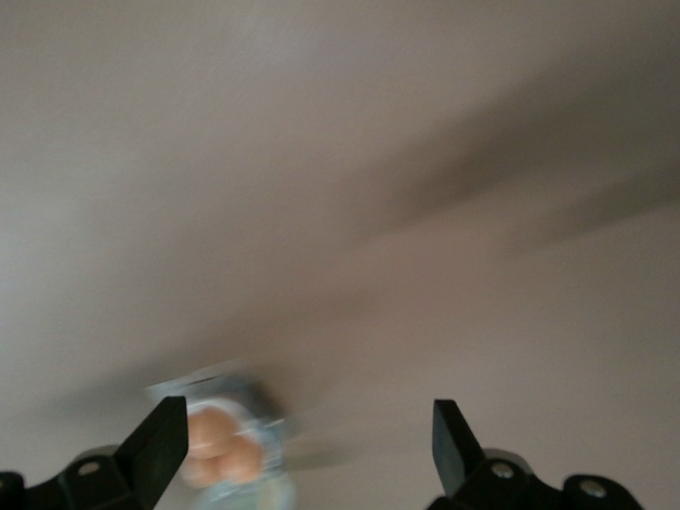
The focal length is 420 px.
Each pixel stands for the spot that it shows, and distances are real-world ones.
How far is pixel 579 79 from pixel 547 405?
0.808 feet

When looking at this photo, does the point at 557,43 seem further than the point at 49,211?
No

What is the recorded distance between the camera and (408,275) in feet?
0.949

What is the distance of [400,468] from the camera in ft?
1.378

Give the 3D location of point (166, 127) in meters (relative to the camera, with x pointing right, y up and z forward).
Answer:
(-0.110, 0.081, 0.265)

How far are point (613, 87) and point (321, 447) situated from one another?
0.392m

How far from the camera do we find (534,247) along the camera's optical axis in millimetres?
259

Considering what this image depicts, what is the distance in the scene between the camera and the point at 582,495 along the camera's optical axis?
93 millimetres

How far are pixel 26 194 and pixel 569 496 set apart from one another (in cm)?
38.5

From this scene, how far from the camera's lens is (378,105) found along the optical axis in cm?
23.1

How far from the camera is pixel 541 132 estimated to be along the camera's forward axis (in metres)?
0.221

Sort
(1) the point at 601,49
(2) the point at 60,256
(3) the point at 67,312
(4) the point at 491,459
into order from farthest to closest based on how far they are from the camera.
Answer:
(3) the point at 67,312 > (2) the point at 60,256 > (1) the point at 601,49 > (4) the point at 491,459

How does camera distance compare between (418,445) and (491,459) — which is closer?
(491,459)

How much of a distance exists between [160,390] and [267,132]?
311 mm

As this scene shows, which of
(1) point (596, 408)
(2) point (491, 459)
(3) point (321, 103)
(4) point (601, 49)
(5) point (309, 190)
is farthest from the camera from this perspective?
(1) point (596, 408)

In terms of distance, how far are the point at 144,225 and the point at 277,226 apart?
10.7cm

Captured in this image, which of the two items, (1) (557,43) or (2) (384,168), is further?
(2) (384,168)

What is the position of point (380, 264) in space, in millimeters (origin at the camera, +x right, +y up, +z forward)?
(28, -7, 289)

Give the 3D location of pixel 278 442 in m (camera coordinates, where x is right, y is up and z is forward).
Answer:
(-0.059, -0.182, 0.405)

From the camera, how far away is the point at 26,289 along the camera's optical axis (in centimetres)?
38.5

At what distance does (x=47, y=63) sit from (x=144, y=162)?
0.258ft

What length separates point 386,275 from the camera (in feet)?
0.963

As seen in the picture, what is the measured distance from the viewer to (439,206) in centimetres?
25.7
